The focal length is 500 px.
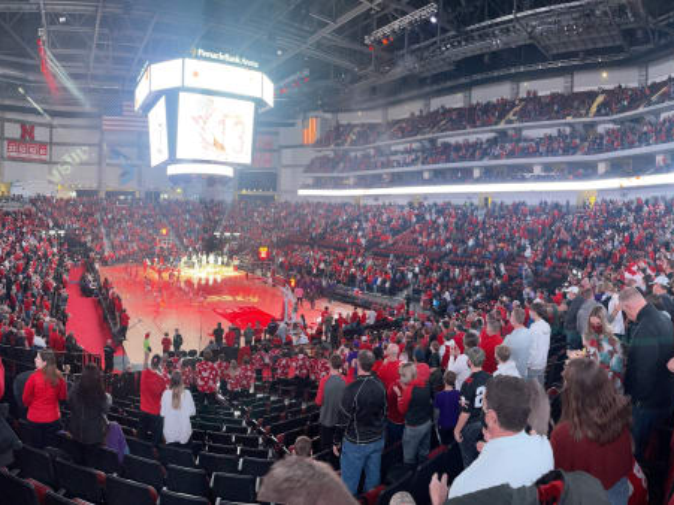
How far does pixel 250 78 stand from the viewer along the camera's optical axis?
90.2 ft

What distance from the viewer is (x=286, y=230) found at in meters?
41.6

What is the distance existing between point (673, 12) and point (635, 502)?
33478mm

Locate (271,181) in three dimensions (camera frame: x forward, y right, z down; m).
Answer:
(58.85, -7.74, -8.33)

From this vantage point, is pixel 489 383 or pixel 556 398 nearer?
pixel 489 383

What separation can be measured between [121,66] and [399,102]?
2585cm

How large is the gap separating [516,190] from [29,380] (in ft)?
120

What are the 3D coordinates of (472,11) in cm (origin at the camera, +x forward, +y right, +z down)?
(3299, 883, -1571)

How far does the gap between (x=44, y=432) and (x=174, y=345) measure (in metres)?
10.7

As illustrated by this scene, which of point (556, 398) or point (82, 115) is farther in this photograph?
point (82, 115)

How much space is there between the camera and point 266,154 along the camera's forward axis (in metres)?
58.9

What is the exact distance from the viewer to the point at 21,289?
17624 millimetres

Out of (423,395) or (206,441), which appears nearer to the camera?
(423,395)

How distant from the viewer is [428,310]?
2198 cm

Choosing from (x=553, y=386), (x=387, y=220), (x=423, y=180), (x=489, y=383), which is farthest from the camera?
(x=423, y=180)

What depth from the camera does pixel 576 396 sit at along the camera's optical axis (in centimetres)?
272

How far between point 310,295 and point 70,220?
78.5ft

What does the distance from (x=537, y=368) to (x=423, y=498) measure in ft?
11.2

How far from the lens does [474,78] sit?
41645 mm

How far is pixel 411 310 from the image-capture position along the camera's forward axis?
920 inches

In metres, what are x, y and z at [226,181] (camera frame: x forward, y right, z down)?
(32.67, -7.23, -4.64)

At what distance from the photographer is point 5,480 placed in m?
3.42

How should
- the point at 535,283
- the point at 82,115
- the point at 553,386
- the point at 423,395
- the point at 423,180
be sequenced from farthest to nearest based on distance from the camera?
1. the point at 82,115
2. the point at 423,180
3. the point at 535,283
4. the point at 553,386
5. the point at 423,395
